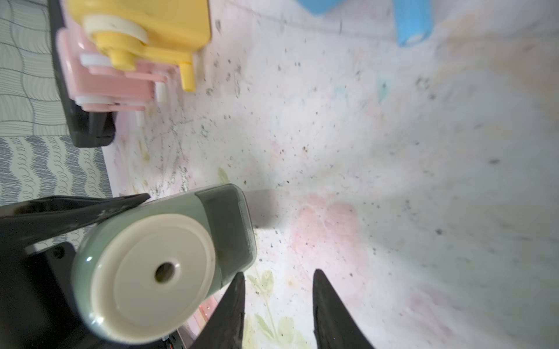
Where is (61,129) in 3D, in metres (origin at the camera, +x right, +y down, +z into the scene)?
(-0.573, -0.101, 0.519)

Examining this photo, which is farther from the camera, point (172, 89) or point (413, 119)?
point (172, 89)

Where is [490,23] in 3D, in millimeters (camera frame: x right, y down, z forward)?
(77, -49, 70)

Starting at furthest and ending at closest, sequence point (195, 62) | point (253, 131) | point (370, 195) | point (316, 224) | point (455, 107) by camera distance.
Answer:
1. point (195, 62)
2. point (253, 131)
3. point (316, 224)
4. point (370, 195)
5. point (455, 107)

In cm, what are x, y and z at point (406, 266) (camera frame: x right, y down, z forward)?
(6.7, 4.6, 10.0)

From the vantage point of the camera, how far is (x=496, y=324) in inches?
3.21

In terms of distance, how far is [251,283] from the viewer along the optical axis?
0.619 feet

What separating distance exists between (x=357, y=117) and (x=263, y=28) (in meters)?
0.088

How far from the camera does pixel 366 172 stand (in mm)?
105

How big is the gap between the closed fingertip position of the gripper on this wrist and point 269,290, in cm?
9.1

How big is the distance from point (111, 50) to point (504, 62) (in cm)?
20.8

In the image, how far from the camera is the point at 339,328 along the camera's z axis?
62 mm

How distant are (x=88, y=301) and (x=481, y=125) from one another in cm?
17.7

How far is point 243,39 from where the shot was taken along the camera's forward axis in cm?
14.7

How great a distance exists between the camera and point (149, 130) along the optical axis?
297 mm

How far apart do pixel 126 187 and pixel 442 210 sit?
1.754 feet

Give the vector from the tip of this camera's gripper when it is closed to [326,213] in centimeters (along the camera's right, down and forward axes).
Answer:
(3.1, -2.5, 3.0)

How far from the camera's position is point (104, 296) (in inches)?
3.43

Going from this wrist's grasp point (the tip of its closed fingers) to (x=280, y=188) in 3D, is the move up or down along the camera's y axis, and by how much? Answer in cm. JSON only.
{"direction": "up", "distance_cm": 3.8}

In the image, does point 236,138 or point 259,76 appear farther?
point 236,138

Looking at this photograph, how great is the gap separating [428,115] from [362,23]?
0.052m

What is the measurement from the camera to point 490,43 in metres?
0.071

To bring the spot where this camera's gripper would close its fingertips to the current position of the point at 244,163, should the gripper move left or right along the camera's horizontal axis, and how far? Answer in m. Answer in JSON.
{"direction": "left", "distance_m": 0.028}

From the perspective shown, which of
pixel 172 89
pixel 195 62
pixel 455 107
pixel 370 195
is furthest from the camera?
pixel 172 89

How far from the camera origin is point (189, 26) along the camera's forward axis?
0.154 m

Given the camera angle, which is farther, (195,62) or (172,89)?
(172,89)

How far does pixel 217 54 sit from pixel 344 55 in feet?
0.377
